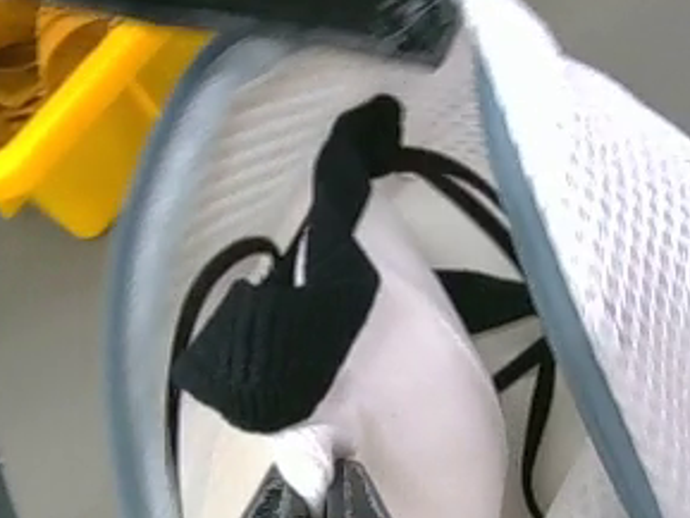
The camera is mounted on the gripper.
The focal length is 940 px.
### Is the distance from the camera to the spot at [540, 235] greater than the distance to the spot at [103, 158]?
no

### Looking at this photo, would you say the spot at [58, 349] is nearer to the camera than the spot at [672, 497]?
no

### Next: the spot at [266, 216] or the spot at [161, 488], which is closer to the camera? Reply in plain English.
Should be the spot at [161, 488].

